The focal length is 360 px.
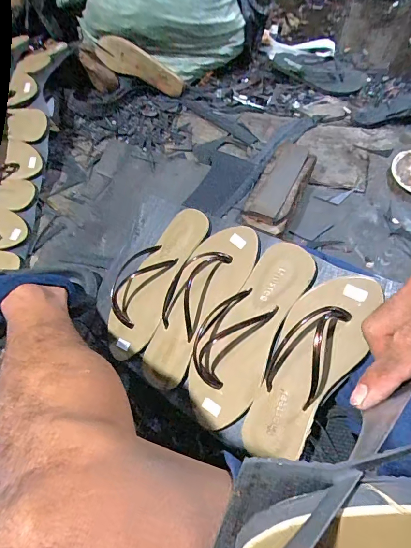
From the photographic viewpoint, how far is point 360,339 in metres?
0.407

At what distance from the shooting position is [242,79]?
0.968 m

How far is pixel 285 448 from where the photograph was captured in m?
0.401

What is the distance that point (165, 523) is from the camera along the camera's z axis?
18.2 cm

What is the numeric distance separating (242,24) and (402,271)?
711 millimetres

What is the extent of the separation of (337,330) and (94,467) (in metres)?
0.306

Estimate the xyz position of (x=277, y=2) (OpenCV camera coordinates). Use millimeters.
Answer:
(222, -842, 1111)

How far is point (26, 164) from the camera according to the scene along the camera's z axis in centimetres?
71.7

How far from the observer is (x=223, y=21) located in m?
0.850

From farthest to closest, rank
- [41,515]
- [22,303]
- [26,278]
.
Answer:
[26,278], [22,303], [41,515]

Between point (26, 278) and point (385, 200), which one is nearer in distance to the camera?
point (26, 278)

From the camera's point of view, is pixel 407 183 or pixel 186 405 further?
pixel 407 183

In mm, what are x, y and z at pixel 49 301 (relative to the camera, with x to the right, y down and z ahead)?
(-211, 37, 487)

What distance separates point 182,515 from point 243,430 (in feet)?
0.832

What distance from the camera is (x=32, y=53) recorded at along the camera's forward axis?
0.776 meters

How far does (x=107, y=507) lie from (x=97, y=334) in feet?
1.371

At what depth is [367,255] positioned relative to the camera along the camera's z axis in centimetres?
65.8

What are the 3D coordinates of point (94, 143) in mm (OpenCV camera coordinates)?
(-250, -292, 806)

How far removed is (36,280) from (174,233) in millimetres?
239

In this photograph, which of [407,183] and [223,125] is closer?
[407,183]

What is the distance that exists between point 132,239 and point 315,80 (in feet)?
2.352

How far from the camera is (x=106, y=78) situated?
844mm

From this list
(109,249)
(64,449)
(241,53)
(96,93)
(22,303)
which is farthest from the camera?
(241,53)
